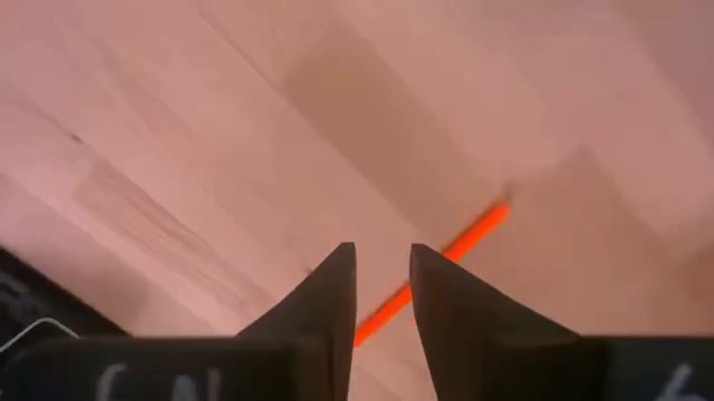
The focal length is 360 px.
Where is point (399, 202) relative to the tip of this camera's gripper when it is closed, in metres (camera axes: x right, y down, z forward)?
(0.014, -0.018, 0.096)

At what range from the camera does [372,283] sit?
0.736 feet

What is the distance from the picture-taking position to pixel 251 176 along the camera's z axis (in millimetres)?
202

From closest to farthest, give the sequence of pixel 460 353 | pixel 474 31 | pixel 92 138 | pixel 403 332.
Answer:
pixel 460 353
pixel 474 31
pixel 92 138
pixel 403 332

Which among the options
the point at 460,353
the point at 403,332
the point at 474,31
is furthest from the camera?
the point at 403,332

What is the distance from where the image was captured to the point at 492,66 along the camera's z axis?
0.18 m

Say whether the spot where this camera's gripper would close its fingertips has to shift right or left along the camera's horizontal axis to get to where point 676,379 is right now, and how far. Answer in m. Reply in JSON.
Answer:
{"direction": "right", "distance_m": 0.021}

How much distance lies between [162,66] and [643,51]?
23.6 cm

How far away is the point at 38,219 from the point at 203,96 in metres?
0.13

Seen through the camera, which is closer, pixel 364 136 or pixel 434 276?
pixel 434 276

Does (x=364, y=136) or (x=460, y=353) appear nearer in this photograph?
(x=460, y=353)

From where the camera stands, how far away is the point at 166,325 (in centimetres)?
24.3

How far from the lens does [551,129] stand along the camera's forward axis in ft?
0.61

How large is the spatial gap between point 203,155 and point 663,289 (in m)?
0.28

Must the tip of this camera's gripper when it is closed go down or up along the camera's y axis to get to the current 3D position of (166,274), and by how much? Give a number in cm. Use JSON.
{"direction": "down", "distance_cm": 2.8}

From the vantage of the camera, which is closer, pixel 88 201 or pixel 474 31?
pixel 474 31

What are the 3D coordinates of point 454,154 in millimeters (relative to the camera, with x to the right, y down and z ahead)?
(53, -25, 194)

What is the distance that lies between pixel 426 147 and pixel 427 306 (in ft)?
0.39

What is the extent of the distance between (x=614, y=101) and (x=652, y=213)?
7.0 centimetres

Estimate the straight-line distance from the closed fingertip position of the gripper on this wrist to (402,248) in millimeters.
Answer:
108

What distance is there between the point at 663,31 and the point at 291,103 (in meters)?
0.18

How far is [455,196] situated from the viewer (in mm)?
202

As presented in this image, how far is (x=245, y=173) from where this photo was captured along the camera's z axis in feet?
0.66

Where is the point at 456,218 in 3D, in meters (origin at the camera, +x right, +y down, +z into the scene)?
(0.058, 0.010, 0.207)

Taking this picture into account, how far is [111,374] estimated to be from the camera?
3.6 centimetres

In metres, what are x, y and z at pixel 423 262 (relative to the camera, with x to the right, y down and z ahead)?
(0.017, 0.016, 0.093)

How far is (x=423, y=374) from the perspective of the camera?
0.820ft
